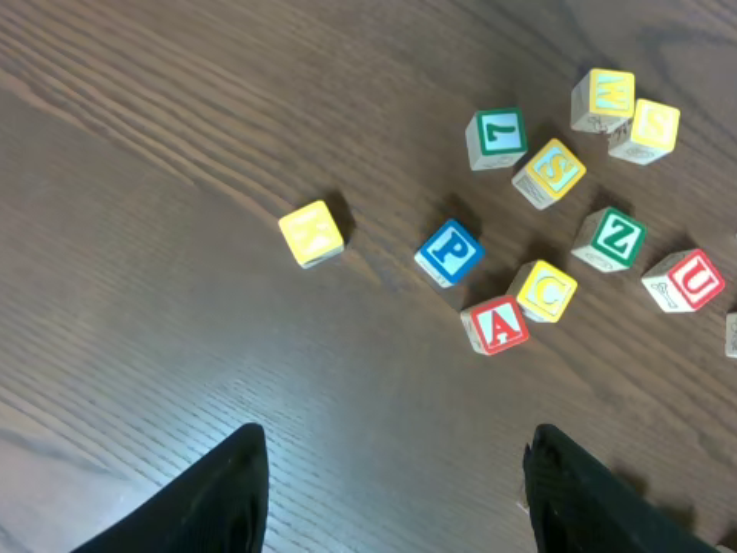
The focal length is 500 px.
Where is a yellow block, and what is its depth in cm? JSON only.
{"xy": [309, 229], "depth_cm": 30.1}
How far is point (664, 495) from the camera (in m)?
0.334
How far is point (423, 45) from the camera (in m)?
0.351
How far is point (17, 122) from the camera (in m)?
0.326
